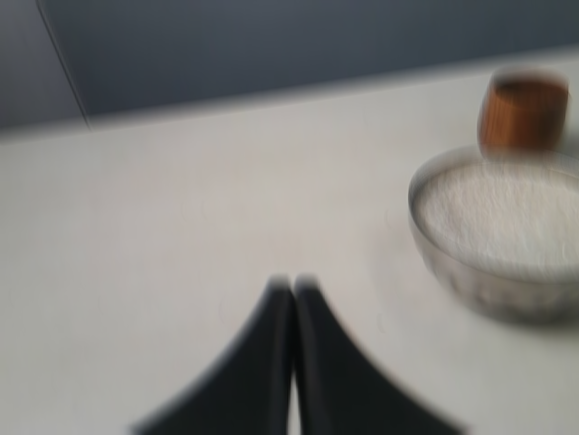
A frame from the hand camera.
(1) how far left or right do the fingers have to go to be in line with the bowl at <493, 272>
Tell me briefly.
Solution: Just about 12 centimetres to the right.
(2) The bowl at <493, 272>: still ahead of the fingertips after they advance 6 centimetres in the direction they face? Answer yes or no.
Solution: Yes
